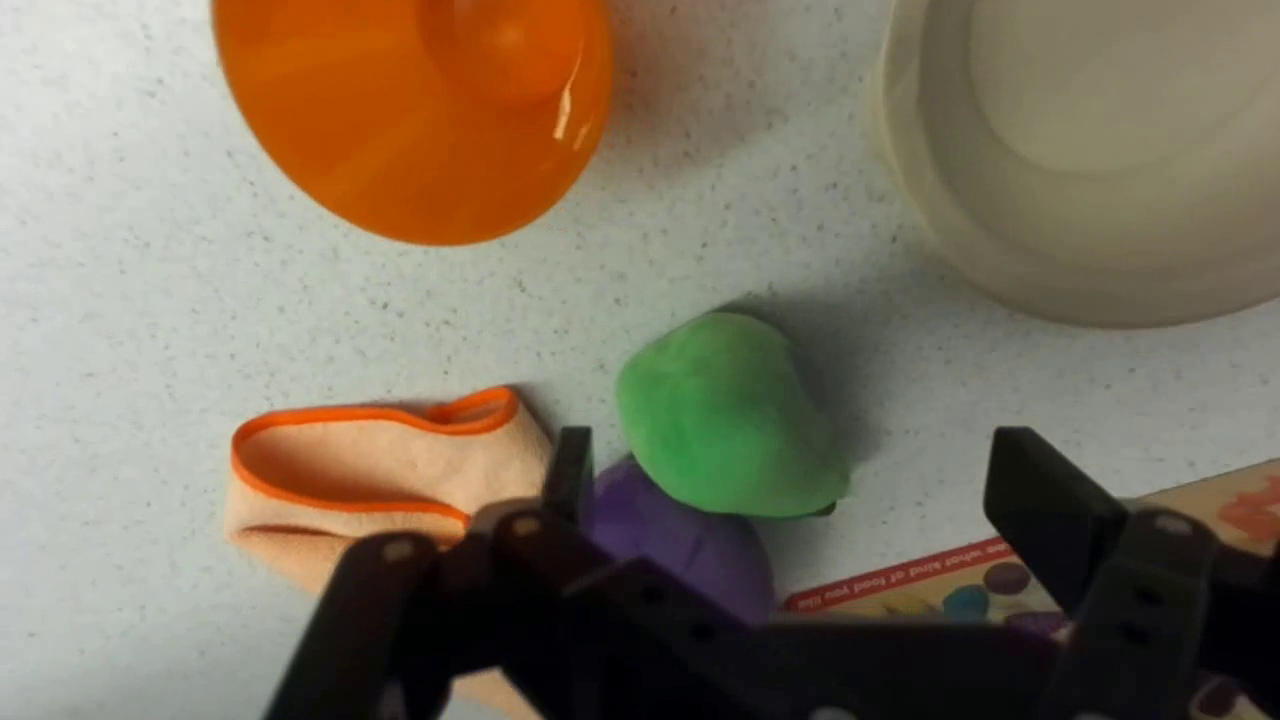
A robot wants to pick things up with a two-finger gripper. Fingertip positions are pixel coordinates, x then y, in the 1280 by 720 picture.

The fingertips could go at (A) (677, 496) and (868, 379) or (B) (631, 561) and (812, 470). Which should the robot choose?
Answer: A

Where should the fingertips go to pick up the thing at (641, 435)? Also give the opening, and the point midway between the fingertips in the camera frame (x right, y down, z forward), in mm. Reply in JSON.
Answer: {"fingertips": [[610, 444], [851, 406]], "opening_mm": 81, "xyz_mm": [28, 21, 245]}

